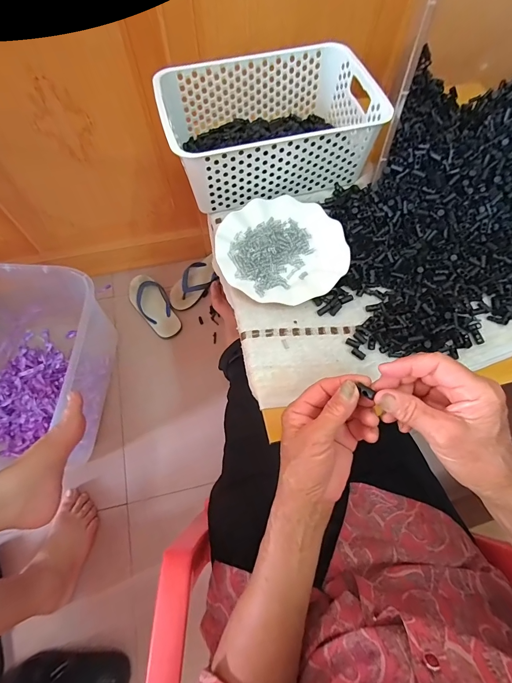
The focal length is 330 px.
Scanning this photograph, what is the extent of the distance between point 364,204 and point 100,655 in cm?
99.1

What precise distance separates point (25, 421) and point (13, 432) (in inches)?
1.50

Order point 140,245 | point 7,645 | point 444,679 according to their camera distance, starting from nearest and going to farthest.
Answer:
point 444,679 < point 7,645 < point 140,245

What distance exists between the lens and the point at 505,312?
0.442 meters

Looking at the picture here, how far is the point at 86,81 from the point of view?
23.17 inches

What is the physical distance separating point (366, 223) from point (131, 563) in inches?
33.45

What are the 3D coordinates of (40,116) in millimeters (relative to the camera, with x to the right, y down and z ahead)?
(-404, -421, 619)

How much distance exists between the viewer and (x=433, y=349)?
1.361 feet

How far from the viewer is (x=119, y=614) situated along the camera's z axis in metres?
0.703

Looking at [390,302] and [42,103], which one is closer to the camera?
[390,302]

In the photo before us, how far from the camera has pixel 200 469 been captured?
0.879 m

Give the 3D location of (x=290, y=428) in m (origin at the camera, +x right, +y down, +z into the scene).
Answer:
(0.032, 0.082, 0.310)

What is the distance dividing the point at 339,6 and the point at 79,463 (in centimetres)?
107.6

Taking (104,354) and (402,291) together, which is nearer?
(402,291)

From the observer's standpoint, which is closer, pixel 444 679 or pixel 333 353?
pixel 444 679

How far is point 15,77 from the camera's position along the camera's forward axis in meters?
0.562

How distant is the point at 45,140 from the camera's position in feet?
2.157

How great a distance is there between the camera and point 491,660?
0.253 metres

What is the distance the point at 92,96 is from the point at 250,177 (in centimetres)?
39.1

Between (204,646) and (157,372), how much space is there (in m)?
0.653

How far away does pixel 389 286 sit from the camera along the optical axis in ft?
1.516

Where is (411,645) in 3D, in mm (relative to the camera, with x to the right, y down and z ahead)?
(123, 241, 262)

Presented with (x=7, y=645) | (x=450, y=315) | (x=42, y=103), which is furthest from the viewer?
(x=7, y=645)
